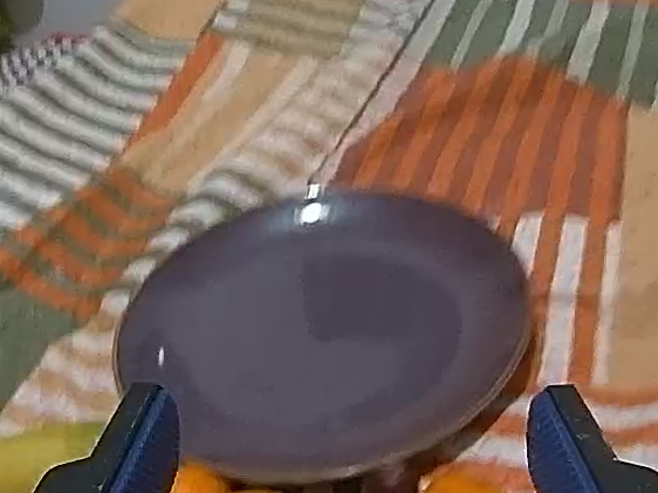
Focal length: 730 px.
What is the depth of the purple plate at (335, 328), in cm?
33.0
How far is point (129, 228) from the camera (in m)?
0.445
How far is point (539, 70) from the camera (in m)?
0.503
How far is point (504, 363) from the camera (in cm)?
28.6
